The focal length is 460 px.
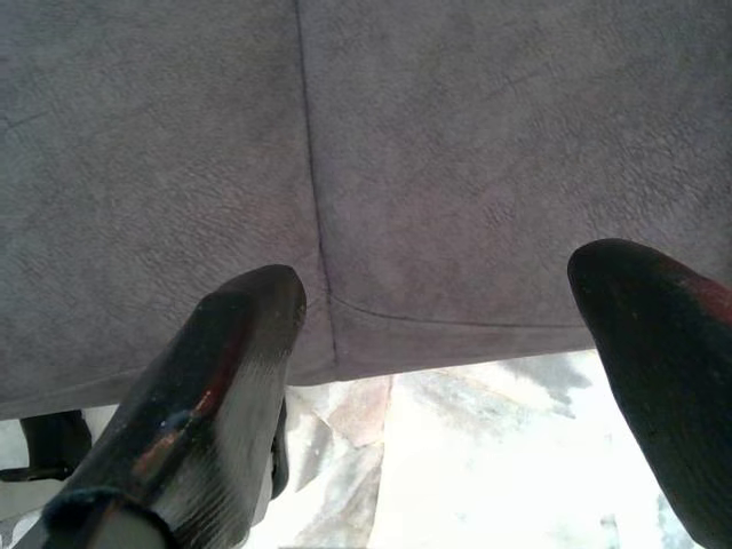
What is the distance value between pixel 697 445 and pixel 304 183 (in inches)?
8.05

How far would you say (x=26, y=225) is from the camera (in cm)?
21.1

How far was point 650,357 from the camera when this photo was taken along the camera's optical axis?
7.1 centimetres

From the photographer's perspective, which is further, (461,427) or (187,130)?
(461,427)

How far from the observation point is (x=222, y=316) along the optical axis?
2.73 inches

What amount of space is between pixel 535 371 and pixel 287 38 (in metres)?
0.60

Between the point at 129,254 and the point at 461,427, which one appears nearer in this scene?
the point at 129,254

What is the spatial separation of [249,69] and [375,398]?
0.53 meters

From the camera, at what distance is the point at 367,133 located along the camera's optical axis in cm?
23.2

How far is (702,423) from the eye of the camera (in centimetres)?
6.2

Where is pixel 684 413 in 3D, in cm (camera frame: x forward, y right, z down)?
(6.5, 4.6, 2.1)

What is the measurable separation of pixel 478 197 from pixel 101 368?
0.773ft

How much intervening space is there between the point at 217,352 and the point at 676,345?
6.4 centimetres

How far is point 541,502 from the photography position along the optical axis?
675 millimetres

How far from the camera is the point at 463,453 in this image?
671 mm

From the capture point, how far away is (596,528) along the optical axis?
677 mm

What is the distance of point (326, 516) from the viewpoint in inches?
25.85

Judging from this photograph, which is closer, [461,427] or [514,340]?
[514,340]

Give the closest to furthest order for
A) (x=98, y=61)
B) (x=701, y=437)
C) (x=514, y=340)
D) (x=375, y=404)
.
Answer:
(x=701, y=437), (x=98, y=61), (x=514, y=340), (x=375, y=404)

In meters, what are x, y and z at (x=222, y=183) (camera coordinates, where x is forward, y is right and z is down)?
(0.230, -0.071, -0.041)

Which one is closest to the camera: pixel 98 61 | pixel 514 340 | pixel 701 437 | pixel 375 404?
pixel 701 437

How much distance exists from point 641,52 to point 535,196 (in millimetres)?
84

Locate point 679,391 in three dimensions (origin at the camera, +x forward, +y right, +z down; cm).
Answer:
(6.5, 4.5, 1.8)
